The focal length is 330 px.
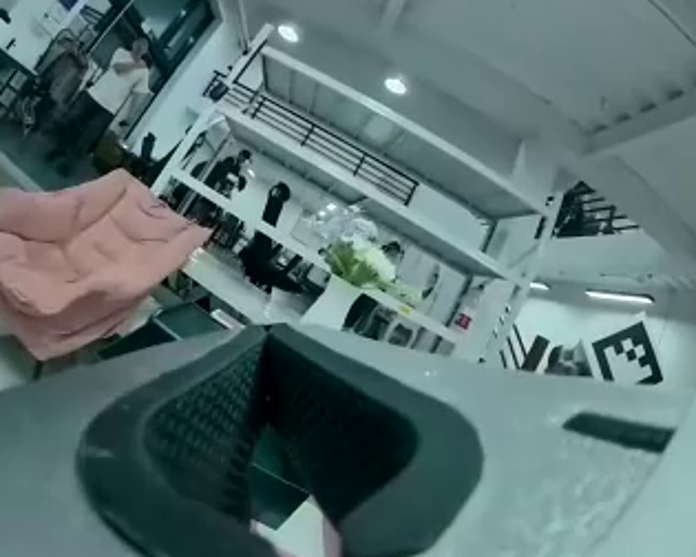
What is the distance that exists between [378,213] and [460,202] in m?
0.752

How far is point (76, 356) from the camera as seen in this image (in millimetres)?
1186

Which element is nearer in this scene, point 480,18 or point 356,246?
point 356,246

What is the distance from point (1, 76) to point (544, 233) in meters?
5.450

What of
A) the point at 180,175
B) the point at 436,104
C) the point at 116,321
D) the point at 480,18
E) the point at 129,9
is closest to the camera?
the point at 116,321

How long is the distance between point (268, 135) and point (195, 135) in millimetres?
386

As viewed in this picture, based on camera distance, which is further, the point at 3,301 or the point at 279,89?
the point at 279,89

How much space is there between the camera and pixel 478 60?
2.224 metres

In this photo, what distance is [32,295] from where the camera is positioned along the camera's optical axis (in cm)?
79.2

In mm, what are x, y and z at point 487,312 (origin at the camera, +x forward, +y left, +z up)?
(2241, -884, -243)

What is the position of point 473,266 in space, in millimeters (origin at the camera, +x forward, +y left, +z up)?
(2059, -746, 48)

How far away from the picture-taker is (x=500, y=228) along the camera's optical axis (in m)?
2.408

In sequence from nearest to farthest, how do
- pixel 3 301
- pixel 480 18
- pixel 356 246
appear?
pixel 356 246 → pixel 3 301 → pixel 480 18

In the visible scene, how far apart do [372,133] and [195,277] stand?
1.361 metres

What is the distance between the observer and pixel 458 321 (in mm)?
2123

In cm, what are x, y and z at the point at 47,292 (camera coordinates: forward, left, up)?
(85.0, 95.3, -12.4)

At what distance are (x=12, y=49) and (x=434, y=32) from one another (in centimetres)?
457.1

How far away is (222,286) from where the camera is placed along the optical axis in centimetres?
171.1

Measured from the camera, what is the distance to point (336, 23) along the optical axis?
2097mm

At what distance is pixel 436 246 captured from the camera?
203.4 cm

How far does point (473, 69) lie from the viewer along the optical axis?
2.274 m

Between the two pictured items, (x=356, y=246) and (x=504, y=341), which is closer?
(x=356, y=246)

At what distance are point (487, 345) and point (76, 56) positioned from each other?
220.99 inches
